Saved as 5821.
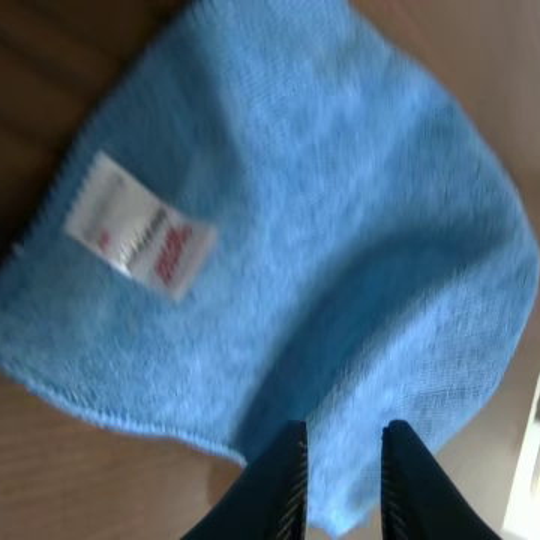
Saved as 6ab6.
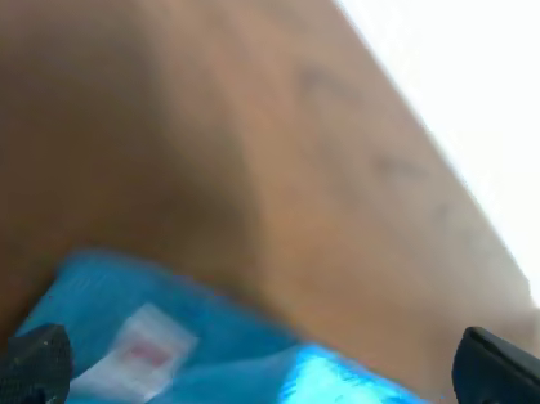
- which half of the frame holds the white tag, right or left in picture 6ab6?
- Left.
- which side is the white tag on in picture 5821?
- Left.
